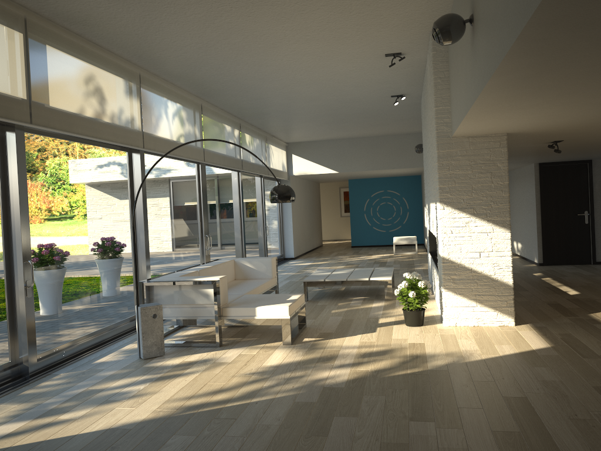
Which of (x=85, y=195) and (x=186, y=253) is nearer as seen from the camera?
(x=85, y=195)

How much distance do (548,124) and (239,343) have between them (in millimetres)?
3581

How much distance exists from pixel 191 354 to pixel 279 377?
1163 millimetres

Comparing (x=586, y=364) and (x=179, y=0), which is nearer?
(x=586, y=364)

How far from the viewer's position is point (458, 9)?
4.26 meters

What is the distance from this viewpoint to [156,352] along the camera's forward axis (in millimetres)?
4755

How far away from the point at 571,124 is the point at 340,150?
8.61m

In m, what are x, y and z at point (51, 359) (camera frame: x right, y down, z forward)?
(-2.19, 1.24, 4.58)

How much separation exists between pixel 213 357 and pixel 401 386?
177 cm

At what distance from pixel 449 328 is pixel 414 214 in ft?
37.0

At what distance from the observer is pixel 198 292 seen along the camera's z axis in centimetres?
512

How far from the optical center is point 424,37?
219 inches

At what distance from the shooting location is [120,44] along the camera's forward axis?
530cm

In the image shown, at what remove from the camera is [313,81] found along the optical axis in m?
7.19

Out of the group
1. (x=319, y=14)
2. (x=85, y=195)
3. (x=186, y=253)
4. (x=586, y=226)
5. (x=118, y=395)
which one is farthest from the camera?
(x=586, y=226)

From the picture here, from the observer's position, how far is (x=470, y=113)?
3.99 m

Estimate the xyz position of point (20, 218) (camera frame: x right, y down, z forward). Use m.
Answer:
(-2.30, 0.00, 4.29)

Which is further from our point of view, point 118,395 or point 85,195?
point 85,195

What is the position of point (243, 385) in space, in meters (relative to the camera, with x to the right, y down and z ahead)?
(-0.42, 1.24, 3.86)

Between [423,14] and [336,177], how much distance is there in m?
10.5

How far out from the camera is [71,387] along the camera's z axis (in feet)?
13.2

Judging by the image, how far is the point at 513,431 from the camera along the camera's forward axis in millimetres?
2866

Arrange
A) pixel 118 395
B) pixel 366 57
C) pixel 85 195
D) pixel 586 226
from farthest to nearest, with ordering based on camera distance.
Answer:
pixel 586 226 > pixel 366 57 > pixel 85 195 > pixel 118 395
